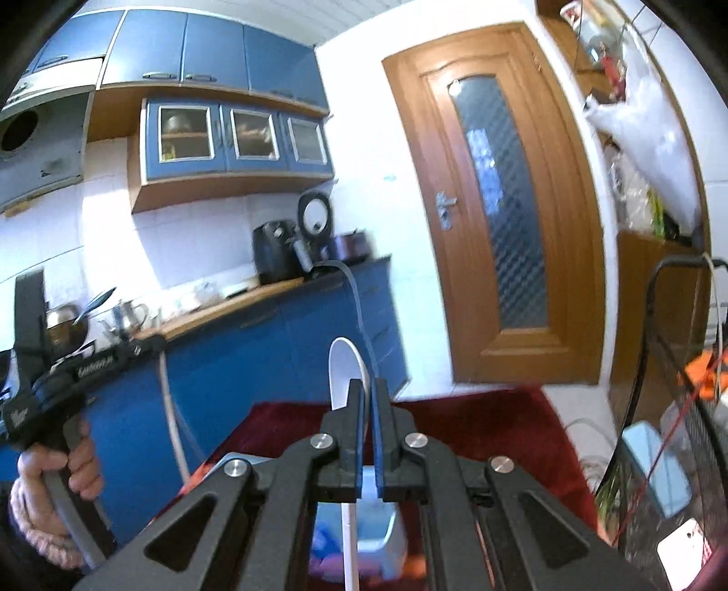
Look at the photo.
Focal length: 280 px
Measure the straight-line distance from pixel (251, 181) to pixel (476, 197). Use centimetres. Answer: approx. 105.8 centimetres
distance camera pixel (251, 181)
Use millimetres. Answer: approx. 1133 millimetres
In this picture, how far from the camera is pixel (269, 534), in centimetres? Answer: approx. 4.3 centimetres
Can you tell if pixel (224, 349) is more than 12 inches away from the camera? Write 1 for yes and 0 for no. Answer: 1
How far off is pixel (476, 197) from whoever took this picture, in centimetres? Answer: approx. 114.1 centimetres
